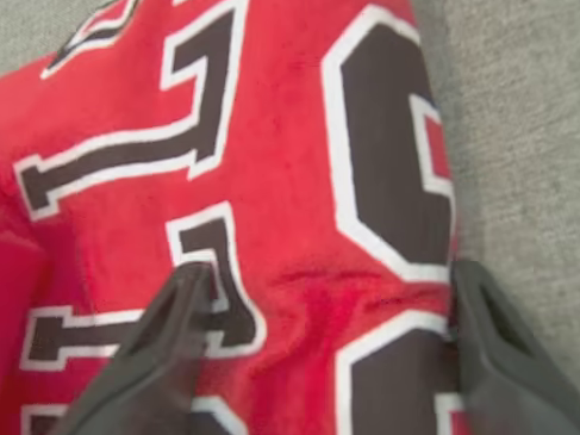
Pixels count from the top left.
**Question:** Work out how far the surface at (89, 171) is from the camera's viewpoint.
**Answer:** 12.1 cm

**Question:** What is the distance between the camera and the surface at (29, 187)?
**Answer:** 13.0 cm

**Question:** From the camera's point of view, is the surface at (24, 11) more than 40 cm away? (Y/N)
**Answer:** N

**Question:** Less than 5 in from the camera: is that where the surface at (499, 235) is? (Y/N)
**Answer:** Y

